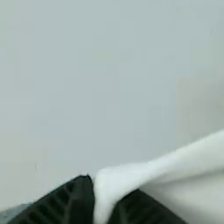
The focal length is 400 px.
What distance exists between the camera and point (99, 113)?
0.373 m

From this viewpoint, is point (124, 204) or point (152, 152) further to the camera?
point (152, 152)

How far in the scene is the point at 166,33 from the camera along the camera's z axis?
0.327 metres

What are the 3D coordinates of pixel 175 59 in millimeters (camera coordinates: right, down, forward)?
(54, -45, 341)

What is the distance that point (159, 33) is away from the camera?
0.326 m

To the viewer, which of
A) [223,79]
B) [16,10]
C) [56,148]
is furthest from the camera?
[56,148]

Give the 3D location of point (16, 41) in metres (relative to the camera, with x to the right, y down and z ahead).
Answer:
(-0.078, -0.057, 0.329)

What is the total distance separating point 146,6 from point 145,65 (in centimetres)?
5.2

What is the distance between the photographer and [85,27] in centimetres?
32.3

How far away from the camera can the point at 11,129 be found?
383mm

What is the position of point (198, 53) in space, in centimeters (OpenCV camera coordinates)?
(7.3, -5.0, 33.7)

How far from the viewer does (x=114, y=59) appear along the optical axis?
34.0cm

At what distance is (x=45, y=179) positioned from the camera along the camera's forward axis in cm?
42.3

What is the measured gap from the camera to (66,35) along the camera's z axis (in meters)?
0.327

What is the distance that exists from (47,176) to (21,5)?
7.31 inches

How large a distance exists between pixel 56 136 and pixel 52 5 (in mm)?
131

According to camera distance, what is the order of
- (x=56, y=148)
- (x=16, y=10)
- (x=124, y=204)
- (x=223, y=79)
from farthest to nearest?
(x=56, y=148) > (x=223, y=79) > (x=16, y=10) > (x=124, y=204)

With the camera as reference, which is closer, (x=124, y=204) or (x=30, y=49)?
(x=124, y=204)

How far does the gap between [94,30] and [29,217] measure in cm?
23.8

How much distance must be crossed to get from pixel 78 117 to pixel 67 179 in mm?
83

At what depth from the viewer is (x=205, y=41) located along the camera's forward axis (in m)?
0.331

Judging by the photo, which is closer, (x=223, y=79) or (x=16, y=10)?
(x=16, y=10)

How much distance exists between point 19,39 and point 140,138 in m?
0.149
